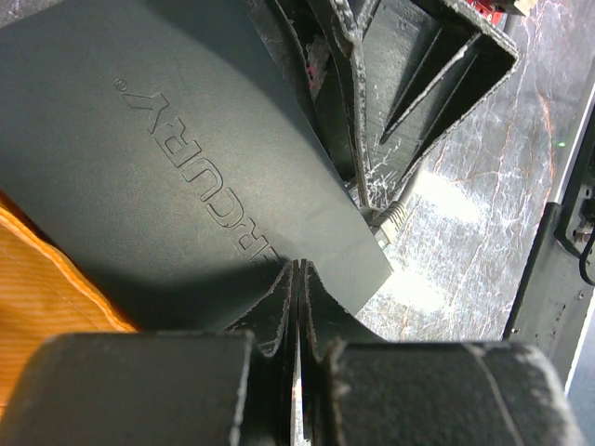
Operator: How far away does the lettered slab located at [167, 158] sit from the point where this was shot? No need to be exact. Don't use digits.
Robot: One hundred twenty-seven millimetres.
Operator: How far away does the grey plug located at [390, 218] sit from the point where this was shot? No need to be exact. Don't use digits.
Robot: One hundred eighty-eight millimetres.
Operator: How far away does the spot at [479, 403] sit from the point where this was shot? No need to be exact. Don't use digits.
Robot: Thirty millimetres.
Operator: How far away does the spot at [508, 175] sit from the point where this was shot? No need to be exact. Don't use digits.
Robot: Two hundred seventy-four millimetres.
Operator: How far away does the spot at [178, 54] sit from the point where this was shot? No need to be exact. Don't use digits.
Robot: One hundred twenty-six millimetres.
